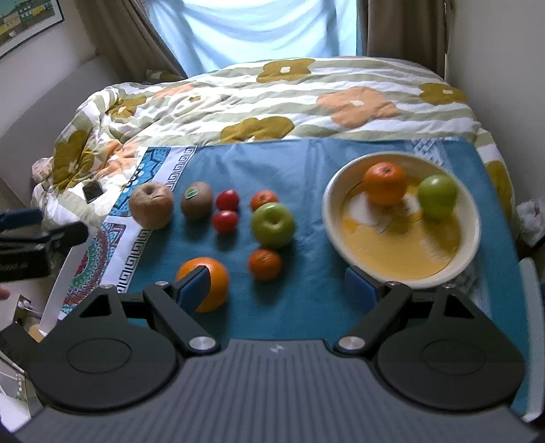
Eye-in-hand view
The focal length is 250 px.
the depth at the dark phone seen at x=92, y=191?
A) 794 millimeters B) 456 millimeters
A) 794 millimeters
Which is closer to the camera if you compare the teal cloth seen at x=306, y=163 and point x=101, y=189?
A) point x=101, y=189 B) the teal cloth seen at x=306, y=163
B) the teal cloth seen at x=306, y=163
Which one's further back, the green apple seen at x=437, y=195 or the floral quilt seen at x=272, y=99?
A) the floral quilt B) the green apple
A) the floral quilt
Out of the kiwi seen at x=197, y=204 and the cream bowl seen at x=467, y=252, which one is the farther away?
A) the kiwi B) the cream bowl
A) the kiwi
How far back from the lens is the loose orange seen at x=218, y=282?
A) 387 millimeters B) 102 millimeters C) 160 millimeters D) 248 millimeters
D) 248 millimeters
